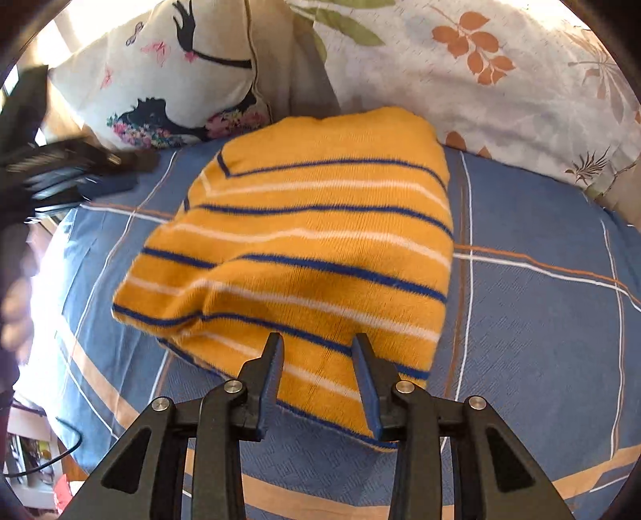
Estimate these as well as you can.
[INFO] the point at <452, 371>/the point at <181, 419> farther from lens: the point at <452, 371>
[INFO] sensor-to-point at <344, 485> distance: 4.4 inches
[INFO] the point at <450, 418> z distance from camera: 2.5 inches
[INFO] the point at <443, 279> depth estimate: 4.8 inches
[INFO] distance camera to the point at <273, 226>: 5.8 inches
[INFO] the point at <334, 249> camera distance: 4.9 inches
